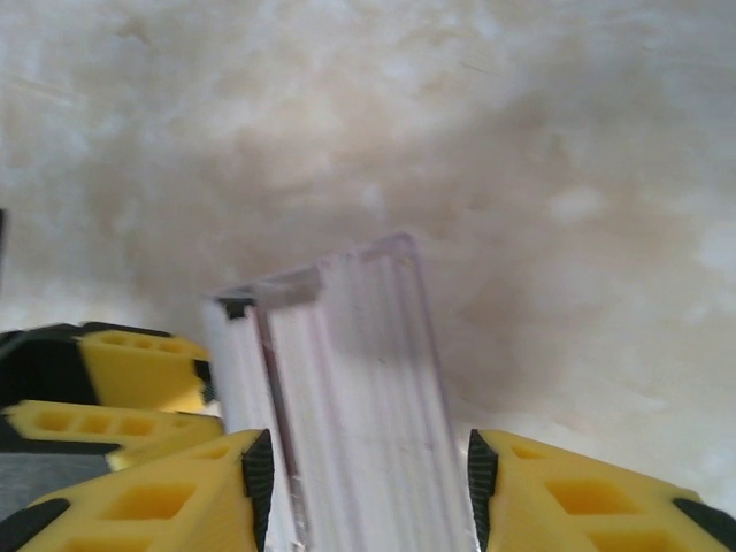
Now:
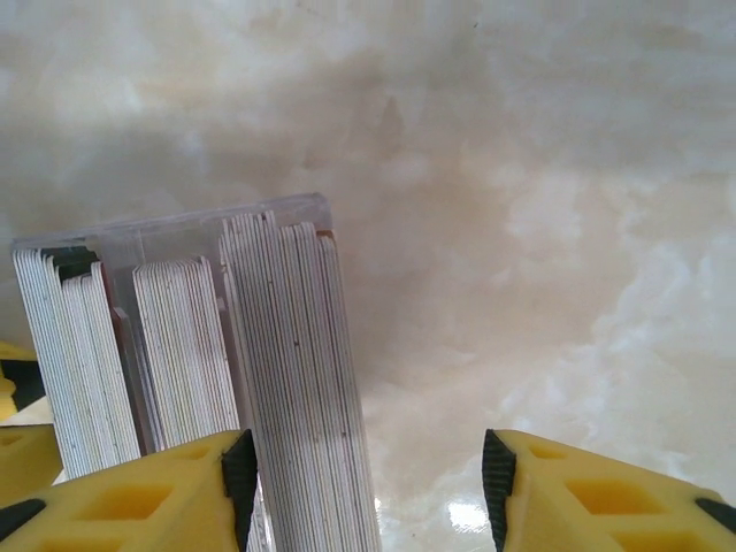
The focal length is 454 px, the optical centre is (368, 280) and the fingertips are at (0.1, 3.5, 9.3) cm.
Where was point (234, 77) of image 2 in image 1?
[406, 136]
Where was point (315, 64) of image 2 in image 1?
[479, 114]
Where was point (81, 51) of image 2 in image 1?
[290, 133]
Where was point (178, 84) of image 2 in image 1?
[361, 149]
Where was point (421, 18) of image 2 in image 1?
[584, 56]
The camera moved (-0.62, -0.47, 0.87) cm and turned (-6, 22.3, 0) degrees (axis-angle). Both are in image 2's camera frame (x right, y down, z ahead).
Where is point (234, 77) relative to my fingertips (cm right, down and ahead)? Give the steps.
Match in image 1: (406, 136)
Lens distortion: small, but the shift is too small to rely on once the turn is undone
Depth ~ 16.7 cm
Right of the camera ~ -5.0 cm
Down from the camera ~ -7.6 cm
From the fingertips = (right, down, depth) - fingertips = (-5.0, -7.6, 16.7) - (0.1, 3.5, 9.3) = (-5.1, -11.1, 7.4) cm
Is that point where the fingertips would close? no
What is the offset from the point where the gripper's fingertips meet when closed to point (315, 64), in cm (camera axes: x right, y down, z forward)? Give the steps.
Match in image 1: (479, 114)
Lens distortion: small, but the shift is too small to rely on once the turn is undone
Depth ~ 16.5 cm
Right of the camera = (x - centre x) * depth / focal length = (315 - 368) * 16.5 / 454 = -1.9 cm
Down from the camera = (y - centre y) * depth / focal length = (64 - 280) * 16.5 / 454 = -7.9 cm
From the fingertips = (right, down, depth) - fingertips = (-1.9, -7.9, 16.5) - (0.1, 3.5, 9.3) = (-2.0, -11.4, 7.2) cm
Is that point where the fingertips would close? no
